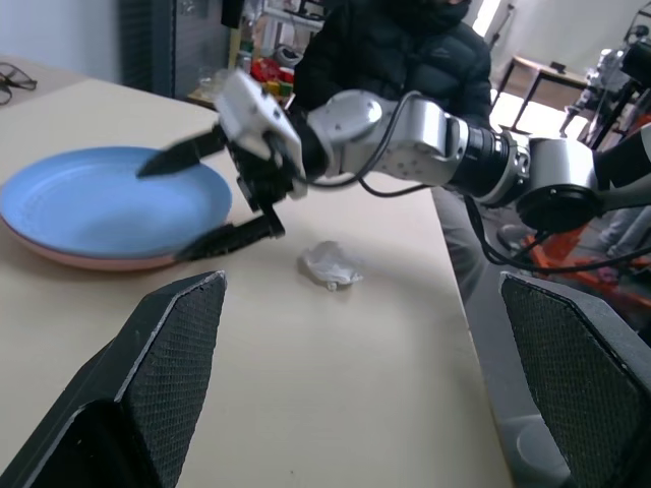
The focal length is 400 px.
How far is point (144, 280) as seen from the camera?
12.85 inches

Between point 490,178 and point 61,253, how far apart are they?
35.6cm

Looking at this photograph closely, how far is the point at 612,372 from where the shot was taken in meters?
0.064

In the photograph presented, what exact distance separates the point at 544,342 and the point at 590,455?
0.86 inches

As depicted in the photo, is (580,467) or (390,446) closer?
(580,467)

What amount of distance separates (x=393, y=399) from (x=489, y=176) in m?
0.210

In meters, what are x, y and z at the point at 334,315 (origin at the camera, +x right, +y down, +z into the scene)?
(0.010, 0.058, 0.344)

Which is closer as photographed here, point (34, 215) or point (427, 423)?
point (427, 423)

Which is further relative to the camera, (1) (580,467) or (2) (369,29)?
(2) (369,29)

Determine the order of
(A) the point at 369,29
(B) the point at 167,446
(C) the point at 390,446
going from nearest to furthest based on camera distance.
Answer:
(B) the point at 167,446
(C) the point at 390,446
(A) the point at 369,29

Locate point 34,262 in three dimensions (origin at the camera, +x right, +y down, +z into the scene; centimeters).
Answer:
(-23.4, 1.1, 31.7)

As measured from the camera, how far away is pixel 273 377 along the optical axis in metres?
0.280

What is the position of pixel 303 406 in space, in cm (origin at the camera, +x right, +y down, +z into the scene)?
(-1.3, 10.6, 26.6)

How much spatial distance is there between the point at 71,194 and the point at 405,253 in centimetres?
35.1

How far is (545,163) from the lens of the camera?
341mm

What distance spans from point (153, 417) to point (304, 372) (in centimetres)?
23.5

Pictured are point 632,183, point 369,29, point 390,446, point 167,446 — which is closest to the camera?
point 167,446

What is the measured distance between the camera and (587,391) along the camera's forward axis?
69 millimetres

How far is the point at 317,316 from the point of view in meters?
0.339

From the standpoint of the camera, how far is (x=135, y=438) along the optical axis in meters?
0.060

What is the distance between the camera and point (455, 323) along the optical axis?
36.5cm

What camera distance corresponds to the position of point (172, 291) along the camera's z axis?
80 mm

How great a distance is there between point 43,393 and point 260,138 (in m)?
0.214
